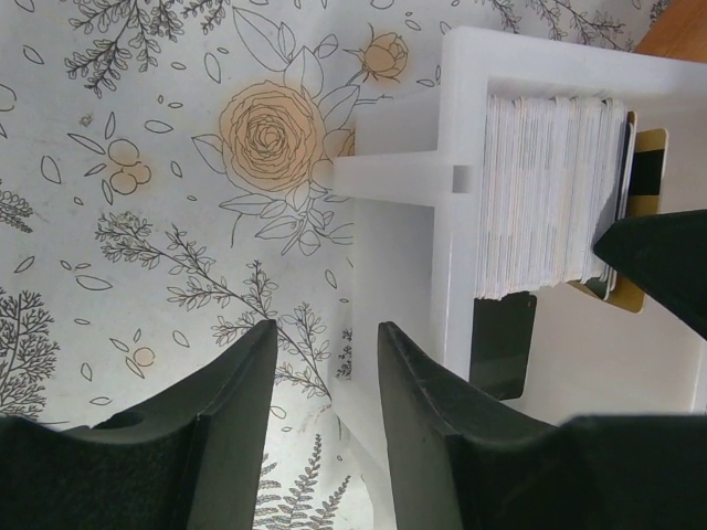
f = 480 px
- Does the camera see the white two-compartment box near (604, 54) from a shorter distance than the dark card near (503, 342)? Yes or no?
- yes
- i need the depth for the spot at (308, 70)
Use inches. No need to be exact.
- about 7 inches
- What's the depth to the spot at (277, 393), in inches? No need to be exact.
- about 8 inches
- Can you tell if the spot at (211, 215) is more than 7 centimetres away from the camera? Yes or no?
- yes
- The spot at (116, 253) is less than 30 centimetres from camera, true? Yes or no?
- yes
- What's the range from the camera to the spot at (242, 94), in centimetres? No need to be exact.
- about 17 centimetres
